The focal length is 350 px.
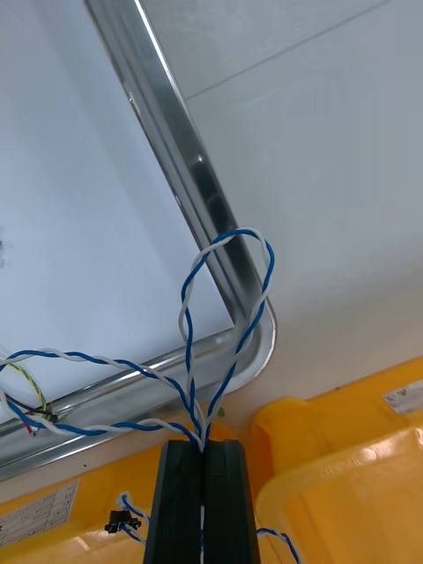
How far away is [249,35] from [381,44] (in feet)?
0.23

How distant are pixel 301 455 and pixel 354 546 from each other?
16.8cm

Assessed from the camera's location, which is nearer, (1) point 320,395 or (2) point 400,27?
(2) point 400,27

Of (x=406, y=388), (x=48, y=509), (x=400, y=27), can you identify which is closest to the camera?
(x=400, y=27)

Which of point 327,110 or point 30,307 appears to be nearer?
point 327,110

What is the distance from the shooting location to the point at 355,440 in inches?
7.16

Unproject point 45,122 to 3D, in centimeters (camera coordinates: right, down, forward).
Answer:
(-8.6, -8.6, 18.6)

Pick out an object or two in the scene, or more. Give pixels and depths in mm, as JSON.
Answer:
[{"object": "tray", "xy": [200, 177], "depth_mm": 169}]

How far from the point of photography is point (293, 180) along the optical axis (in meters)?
0.20

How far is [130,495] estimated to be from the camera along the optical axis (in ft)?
0.70

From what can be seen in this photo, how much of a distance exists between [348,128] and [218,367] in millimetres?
155

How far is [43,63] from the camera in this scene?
0.584 ft

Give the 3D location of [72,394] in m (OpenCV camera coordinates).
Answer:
(-0.089, 0.076, 0.234)

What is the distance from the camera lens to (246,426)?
9.85 inches

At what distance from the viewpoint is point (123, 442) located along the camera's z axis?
0.829 ft

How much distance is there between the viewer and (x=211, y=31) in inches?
6.99

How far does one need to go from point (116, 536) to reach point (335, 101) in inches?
10.52

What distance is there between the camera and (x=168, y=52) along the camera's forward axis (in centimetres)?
18.0
